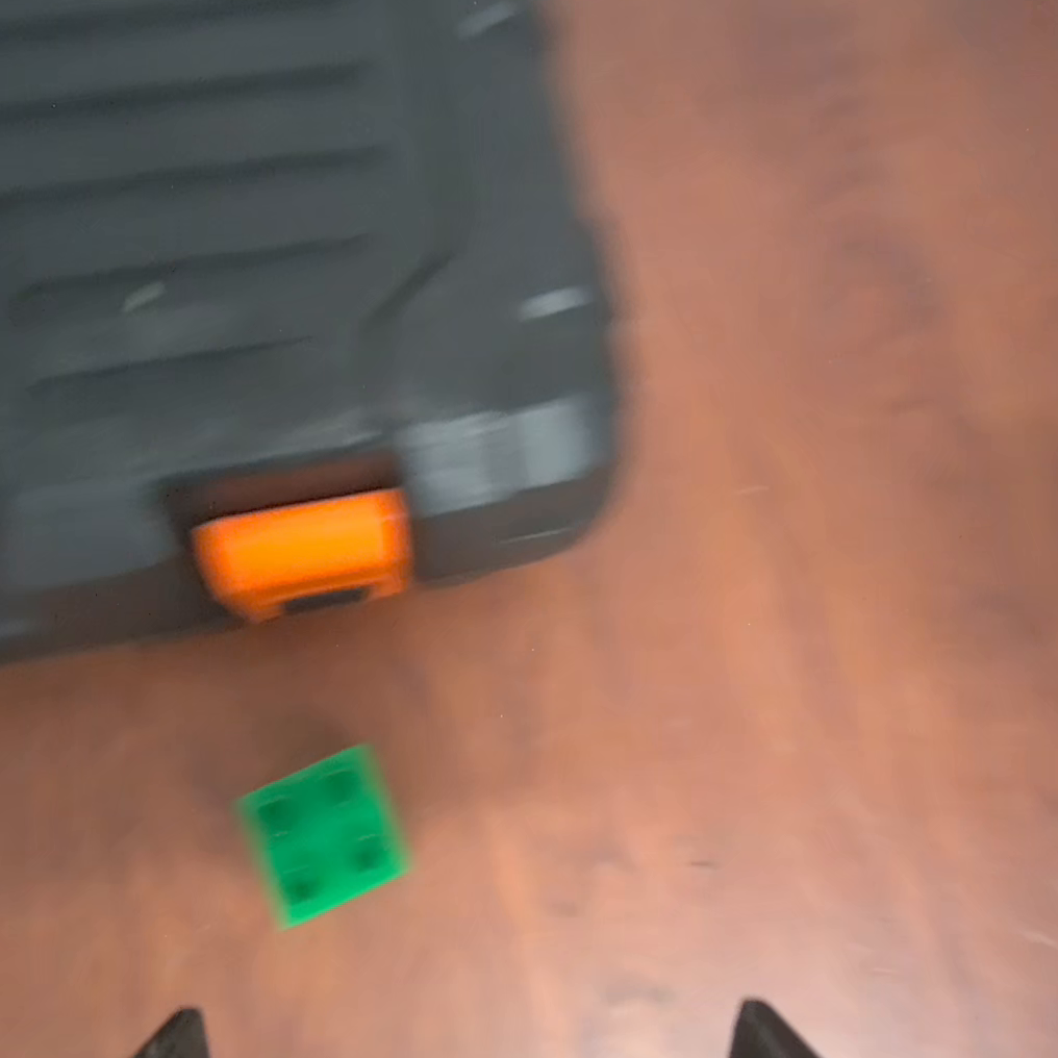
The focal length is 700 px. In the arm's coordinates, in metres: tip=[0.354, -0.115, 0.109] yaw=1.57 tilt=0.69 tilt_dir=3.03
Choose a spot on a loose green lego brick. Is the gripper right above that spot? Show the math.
Loose green lego brick: at (326, 834)
Where the gripper would land: (447, 909)
Error right in the image ≈ -0.031 m
Error up in the image ≈ 0.020 m
Image right, in the arm's axes = (cos(yaw), sin(yaw)) = (cos(1.57), sin(1.57)) = (0.001, 1.000)
Image up, in the arm's axes = (-sin(yaw), cos(yaw)) = (-1.000, 0.001)
Move = error right × image right + error up × image up = -0.031 × (0.001, 1.000) + 0.020 × (-1.000, 0.001) = (-0.020, -0.031) m
Goal = tip + move = (0.354, -0.115) + (-0.020, -0.031) = (0.334, -0.146) m
Distance to move = √((-0.020)² + (-0.031)²) = 0.037 m
Lined up (within 0.02 m)? 0.037 ≥ 0.02, so no
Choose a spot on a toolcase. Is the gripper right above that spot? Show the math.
Toolcase: at (34, 256)
Where the gripper would land: (447, 909)
Error right in the image ≈ -0.078 m
Error up in the image ≈ 0.118 m
Image right, in the arm's axes = (cos(yaw), sin(yaw)) = (cos(1.57), sin(1.57)) = (0.001, 1.000)
Image up, in the arm's axes = (-sin(yaw), cos(yaw)) = (-1.000, 0.001)
Move = error right × image right + error up × image up = -0.078 × (0.001, 1.000) + 0.118 × (-1.000, 0.001) = (-0.118, -0.078) m
Goal = tip + move = (0.354, -0.115) + (-0.118, -0.078) = (0.236, -0.193) m
Distance to move = √((-0.118)² + (-0.078)²) = 0.141 m
Lined up (within 0.02 m)? 0.141 ≥ 0.02, so no
